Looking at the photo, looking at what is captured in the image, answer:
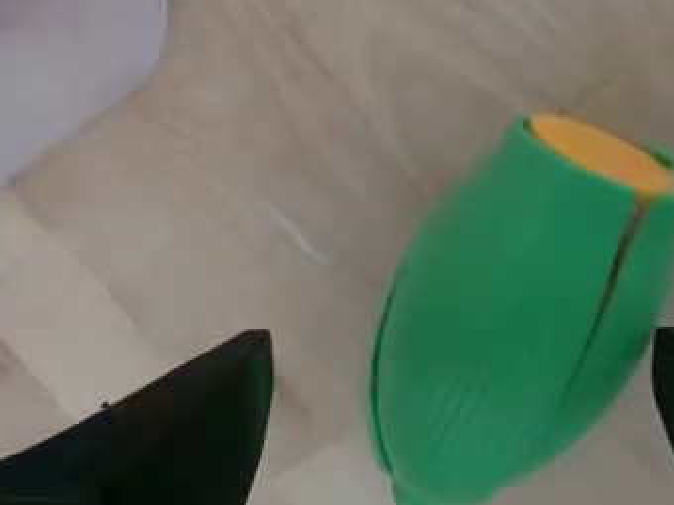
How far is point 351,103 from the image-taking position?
14.5 centimetres

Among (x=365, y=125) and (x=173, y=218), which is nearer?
(x=365, y=125)

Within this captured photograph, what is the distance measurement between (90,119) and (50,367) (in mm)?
84

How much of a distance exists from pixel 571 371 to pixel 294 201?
0.263ft

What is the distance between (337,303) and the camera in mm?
164

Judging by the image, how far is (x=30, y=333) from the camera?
208 millimetres

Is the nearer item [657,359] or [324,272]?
[657,359]

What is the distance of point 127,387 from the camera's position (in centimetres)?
20.1

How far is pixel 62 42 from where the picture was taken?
0.551ft

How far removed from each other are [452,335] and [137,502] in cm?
6.1

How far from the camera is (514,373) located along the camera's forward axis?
0.11 metres

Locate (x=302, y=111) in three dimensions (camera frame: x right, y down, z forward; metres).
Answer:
(-0.008, -0.033, 0.150)

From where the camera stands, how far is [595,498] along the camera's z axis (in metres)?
0.16

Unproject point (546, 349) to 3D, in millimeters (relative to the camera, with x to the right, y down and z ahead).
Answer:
(35, 16, 104)

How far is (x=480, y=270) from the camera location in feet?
0.35

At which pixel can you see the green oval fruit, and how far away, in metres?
(526, 313), 0.104 metres

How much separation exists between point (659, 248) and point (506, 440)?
43 millimetres

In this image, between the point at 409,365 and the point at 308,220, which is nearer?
the point at 409,365
